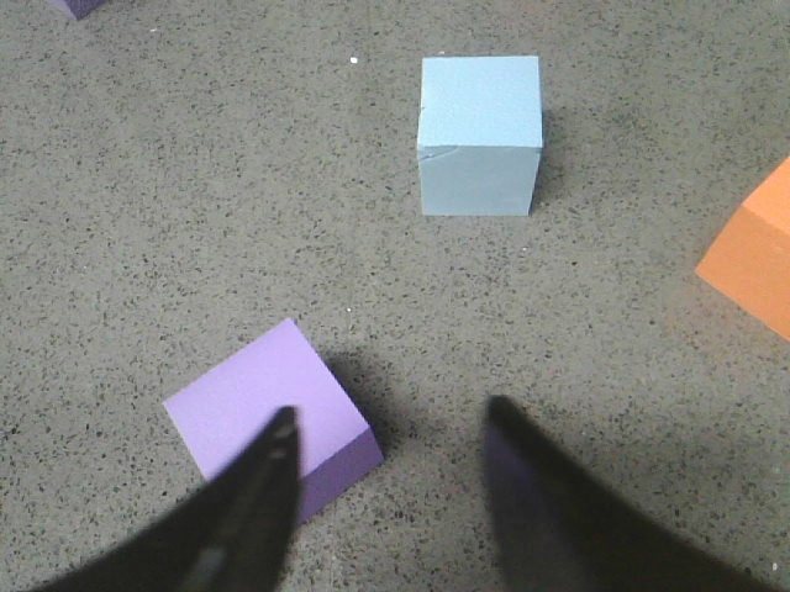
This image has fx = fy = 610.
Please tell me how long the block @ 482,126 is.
~8.3 cm

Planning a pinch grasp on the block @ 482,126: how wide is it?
~5.9 cm

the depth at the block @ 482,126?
~29.8 cm

